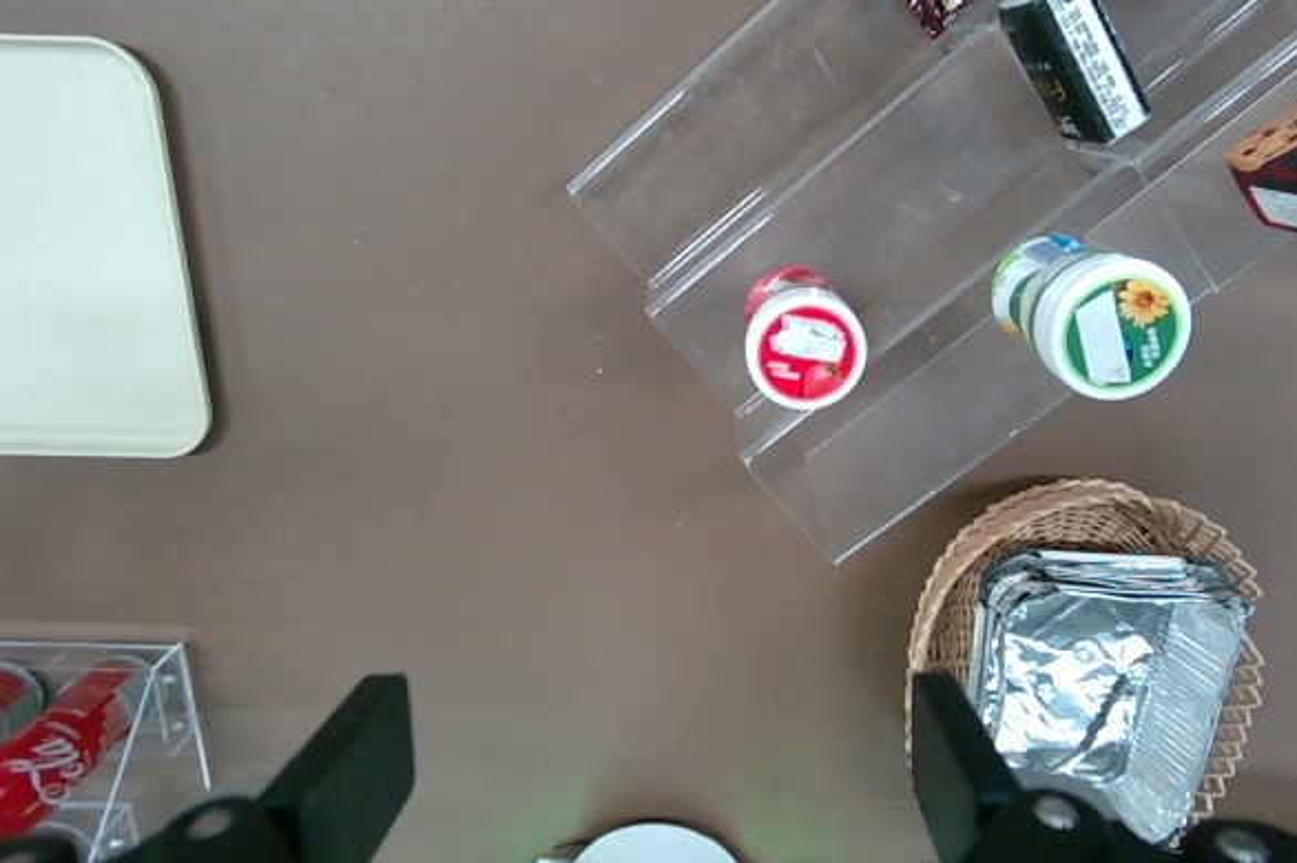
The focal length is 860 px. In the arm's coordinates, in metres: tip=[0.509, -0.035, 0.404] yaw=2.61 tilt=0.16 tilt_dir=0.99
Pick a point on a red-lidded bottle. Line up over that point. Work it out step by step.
Red-lidded bottle: pixel (802, 339)
Going straight down, the gripper lands at: (706, 313)
Offset right in the picture ≈ 0.045 m
Offset up in the picture ≈ 0.004 m
Picture right, in the arm's axes = (cos(yaw), sin(yaw)) = (cos(2.61), sin(2.61)) = (-0.862, 0.507)
Picture up, in the arm's axes = (-sin(yaw), cos(yaw)) = (-0.507, -0.862)
Move = offset right * picture right + offset up * picture up = 0.045 * (-0.862, 0.507) + 0.004 * (-0.507, -0.862) = (-0.041, 0.019) m
Goal = tip + move = (0.509, -0.035) + (-0.041, 0.019) = (0.468, -0.016) m
Distance to move = sqrt((-0.041)^2 + 0.019^2) = 0.045 m
Already lined up (within 0.02 m)? 0.045 >= 0.02, so no
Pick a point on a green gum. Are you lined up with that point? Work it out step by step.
Green gum: pixel (1096, 317)
Going straight down, the gripper lands at: (706, 313)
Offset right in the picture ≈ 0.151 m
Offset up in the picture ≈ 0.025 m
Picture right, in the arm's axes = (cos(yaw), sin(yaw)) = (cos(2.61), sin(2.61)) = (-0.862, 0.507)
Picture up, in the arm's axes = (-sin(yaw), cos(yaw)) = (-0.507, -0.862)
Move = offset right * picture right + offset up * picture up = 0.151 * (-0.862, 0.507) + 0.025 * (-0.507, -0.862) = (-0.143, 0.055) m
Goal = tip + move = (0.509, -0.035) + (-0.143, 0.055) = (0.366, 0.020) m
Distance to move = sqrt((-0.143)^2 + 0.055^2) = 0.153 m
Lined up (within 0.02 m)? 0.153 >= 0.02, so no
